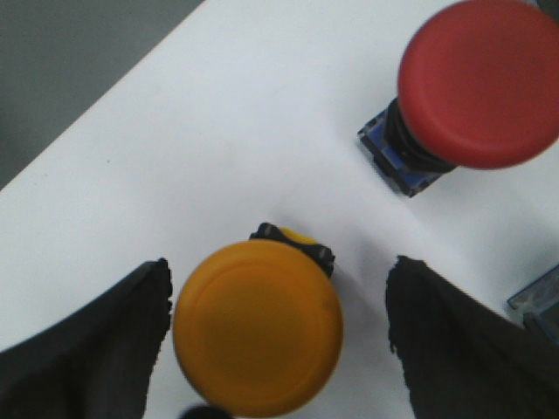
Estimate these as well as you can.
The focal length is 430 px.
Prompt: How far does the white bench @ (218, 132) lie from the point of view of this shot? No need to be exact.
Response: 18 centimeters

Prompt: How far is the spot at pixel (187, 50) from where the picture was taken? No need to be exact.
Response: 18 centimeters

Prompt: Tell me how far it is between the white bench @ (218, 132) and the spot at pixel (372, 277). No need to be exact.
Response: 8 centimeters

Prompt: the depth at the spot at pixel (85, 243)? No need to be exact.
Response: 18 centimeters

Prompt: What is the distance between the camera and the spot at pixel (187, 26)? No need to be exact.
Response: 18 centimeters

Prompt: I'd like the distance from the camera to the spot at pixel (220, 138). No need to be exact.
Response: 18 centimeters

